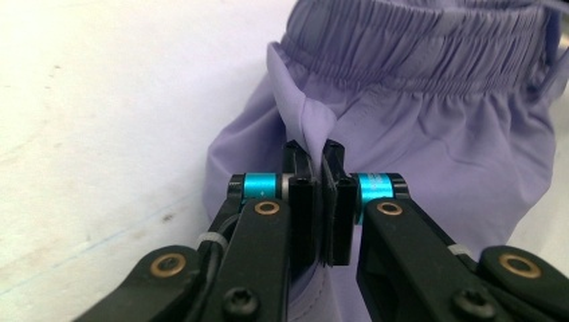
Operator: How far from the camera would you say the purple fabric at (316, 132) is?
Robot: roughly 111 mm
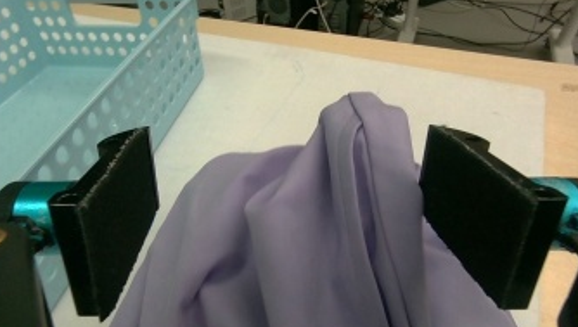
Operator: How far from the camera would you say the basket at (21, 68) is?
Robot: roughly 372 mm
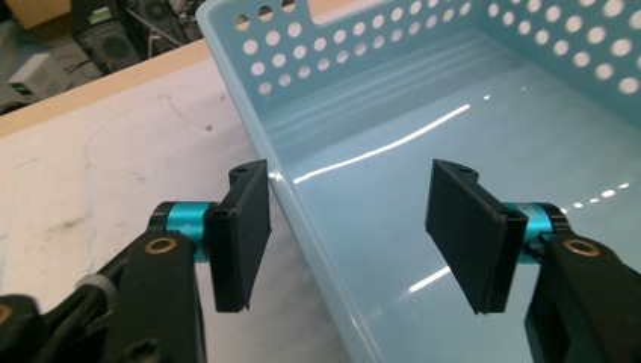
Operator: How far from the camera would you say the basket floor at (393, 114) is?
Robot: roughly 227 mm
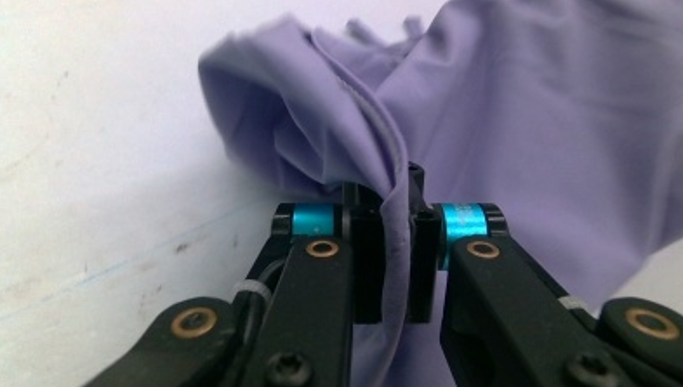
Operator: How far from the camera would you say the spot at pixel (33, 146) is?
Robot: roughly 152 mm
